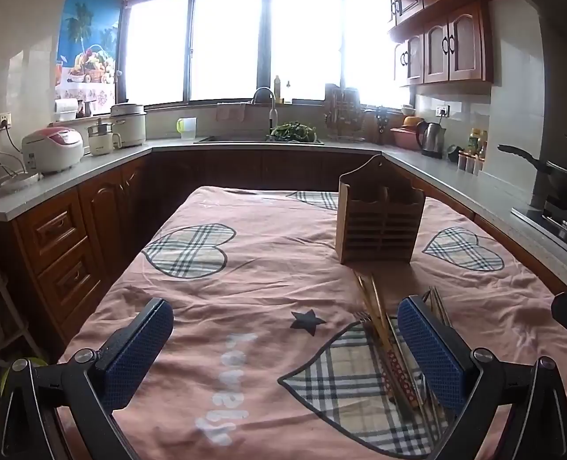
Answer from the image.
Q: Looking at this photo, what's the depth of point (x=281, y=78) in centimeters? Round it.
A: 191
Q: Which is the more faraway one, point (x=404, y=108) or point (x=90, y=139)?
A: point (x=404, y=108)
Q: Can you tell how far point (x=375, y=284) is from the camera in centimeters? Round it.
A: 41
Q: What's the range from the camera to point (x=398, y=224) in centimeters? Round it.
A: 45
